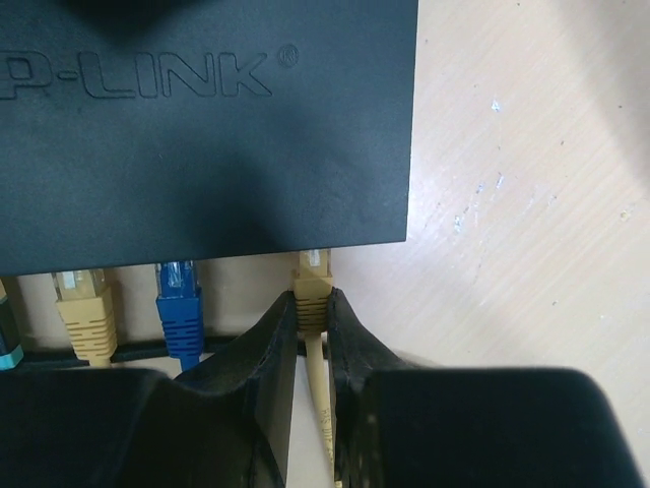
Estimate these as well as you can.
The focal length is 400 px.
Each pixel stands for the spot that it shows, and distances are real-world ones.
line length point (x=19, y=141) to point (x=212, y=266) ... 6.7 centimeters
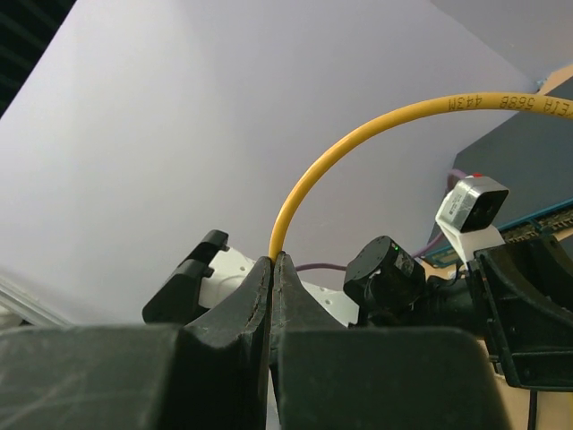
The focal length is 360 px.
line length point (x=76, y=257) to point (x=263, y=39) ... 62.5 centimeters
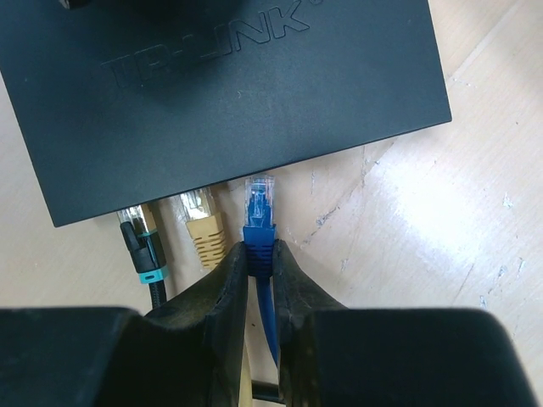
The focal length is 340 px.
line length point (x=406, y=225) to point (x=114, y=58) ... 13.4 centimeters
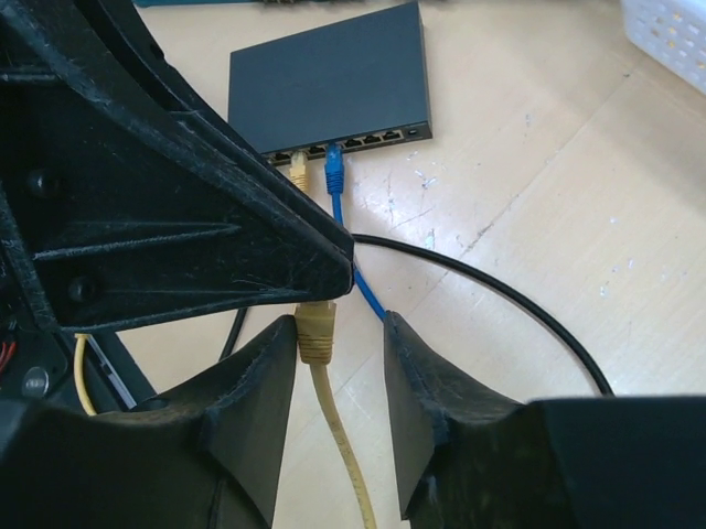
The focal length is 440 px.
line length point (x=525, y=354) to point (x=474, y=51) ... 22.0 centimeters
